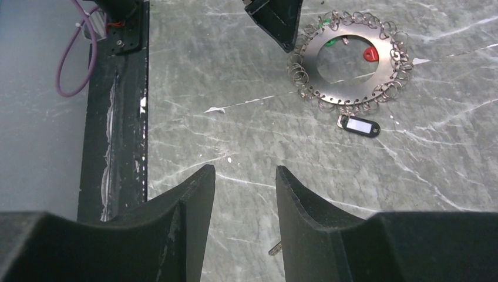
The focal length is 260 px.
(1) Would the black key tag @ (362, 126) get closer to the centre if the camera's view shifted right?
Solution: Yes.
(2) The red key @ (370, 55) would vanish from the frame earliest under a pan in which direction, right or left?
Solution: Left.
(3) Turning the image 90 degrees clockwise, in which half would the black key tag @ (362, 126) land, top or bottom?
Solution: Bottom.
